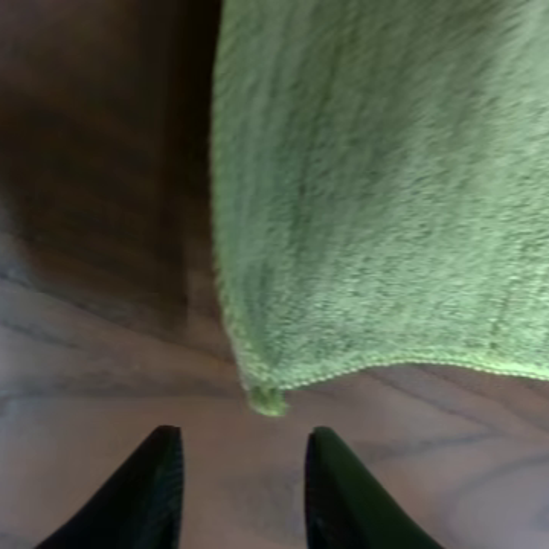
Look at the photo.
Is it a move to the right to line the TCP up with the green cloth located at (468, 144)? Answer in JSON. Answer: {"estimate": true}
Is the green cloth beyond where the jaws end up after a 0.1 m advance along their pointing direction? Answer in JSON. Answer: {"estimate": false}
